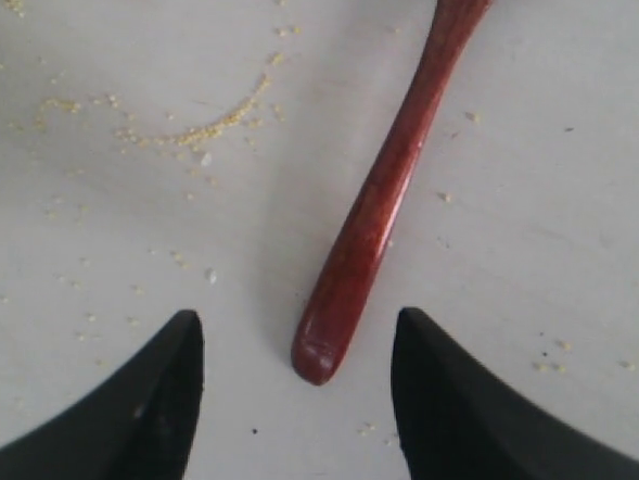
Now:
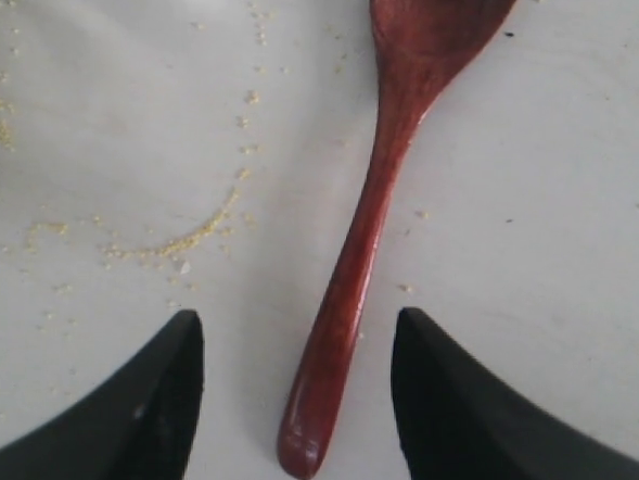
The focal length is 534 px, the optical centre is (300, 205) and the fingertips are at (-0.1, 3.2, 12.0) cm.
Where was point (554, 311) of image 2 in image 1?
[604, 232]
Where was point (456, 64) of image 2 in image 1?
out of view
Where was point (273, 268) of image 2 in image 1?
[302, 167]
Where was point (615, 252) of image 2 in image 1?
out of view
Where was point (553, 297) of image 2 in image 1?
[606, 216]
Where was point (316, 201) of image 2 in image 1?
[355, 96]
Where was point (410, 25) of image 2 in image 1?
out of view
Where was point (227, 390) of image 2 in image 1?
[244, 292]
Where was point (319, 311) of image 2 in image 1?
[348, 216]
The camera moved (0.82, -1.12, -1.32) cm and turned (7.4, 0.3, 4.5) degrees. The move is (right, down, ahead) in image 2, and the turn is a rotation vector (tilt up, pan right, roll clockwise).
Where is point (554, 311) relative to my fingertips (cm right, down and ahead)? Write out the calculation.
Match in image 1: (604, 232)
Lens distortion: small
Without the rotation = (604, 232) rotated by (-7.4, -0.3, -4.5) degrees = (608, 277)
Disparity in x = 608 - 554 = 54 px
Pixels from centre = 608 - 300 = 308 px
Depth = (focal length * move right - pixels from centre * move ahead) / disparity = (534 * 0.82 - 308 * (-1.32)) / 54 = (437.88 - (-406.56)) / 54 = 844.44 / 54 = 15.6 cm
Right of the camera = (x - centre x) * depth / focal length = (554 - 300) * 15.6 / 534 = 7.4 cm
Down from the camera = (y - centre y) * depth / focal length = (311 - 205) * 15.6 / 534 = 3.1 cm
From the fingertips = (right, down, depth) - fingertips = (7.4, 3.1, 15.6) - (-0.1, 3.2, 12.0) = (7.5, -0.1, 3.6) cm
Would closing now pinch that exact spot? no
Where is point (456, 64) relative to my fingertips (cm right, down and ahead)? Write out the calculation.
Match in image 1: out of view, so can't triangulate
Depth by eye: about 15.3 cm
Right of the camera = (x - centre x) * depth / focal length = (456 - 300) * 15.3 / 534 = 4.5 cm
Down from the camera = (y - centre y) * depth / focal length = (64 - 205) * 15.3 / 534 = -4.0 cm
From the fingertips = (right, down, depth) - fingertips = (4.5, -4.0, 15.3) - (-0.1, 3.2, 12.0) = (4.6, -7.2, 3.3) cm
Would closing now pinch that exact spot? no
